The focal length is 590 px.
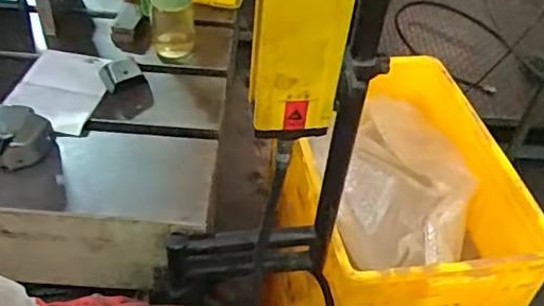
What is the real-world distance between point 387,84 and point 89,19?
570 millimetres

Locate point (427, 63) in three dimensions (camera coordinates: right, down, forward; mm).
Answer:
(301, -173, 1150)

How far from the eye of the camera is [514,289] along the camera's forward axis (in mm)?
886

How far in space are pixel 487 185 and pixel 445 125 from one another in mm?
136

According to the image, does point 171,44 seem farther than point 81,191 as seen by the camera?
Yes

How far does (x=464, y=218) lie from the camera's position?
40.14 inches

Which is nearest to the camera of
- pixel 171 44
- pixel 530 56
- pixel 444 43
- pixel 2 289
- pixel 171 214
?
pixel 2 289

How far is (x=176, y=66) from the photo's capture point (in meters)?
0.995

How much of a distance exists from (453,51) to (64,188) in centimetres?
240.0

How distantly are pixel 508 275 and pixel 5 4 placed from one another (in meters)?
0.973

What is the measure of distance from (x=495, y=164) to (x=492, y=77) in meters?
1.265

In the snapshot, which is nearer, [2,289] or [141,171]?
[2,289]

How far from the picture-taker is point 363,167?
1.020 meters

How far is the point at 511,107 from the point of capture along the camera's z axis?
86.86 inches

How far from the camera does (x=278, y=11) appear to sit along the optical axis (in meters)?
0.446

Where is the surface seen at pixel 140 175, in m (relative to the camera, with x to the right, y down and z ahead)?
(-0.175, 0.030, 0.788)

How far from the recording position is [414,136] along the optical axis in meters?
1.104

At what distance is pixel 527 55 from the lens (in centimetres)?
194.4

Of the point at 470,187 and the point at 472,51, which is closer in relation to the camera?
the point at 470,187

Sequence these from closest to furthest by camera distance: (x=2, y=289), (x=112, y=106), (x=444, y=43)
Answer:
(x=2, y=289) → (x=112, y=106) → (x=444, y=43)

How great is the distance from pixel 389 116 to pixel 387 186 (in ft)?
0.606

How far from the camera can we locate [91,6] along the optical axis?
1.134 metres

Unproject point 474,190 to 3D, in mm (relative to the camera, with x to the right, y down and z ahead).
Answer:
(351, 66, 1031)
